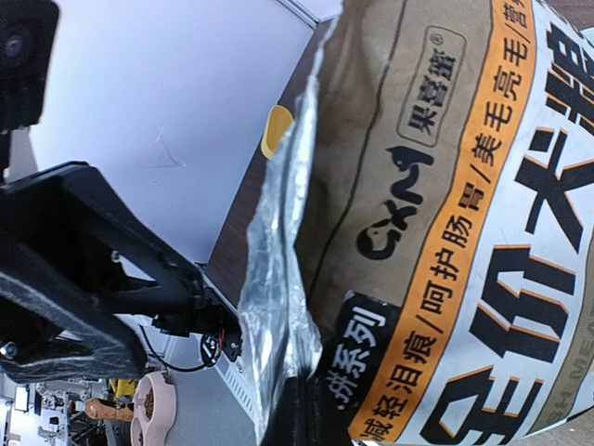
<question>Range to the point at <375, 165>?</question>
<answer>~0.09 m</answer>
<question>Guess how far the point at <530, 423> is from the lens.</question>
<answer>~0.08 m</answer>
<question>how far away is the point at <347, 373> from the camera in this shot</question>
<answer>~0.09 m</answer>
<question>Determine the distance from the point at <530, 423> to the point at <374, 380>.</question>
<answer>~0.07 m</answer>
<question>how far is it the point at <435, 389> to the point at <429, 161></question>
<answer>~0.08 m</answer>
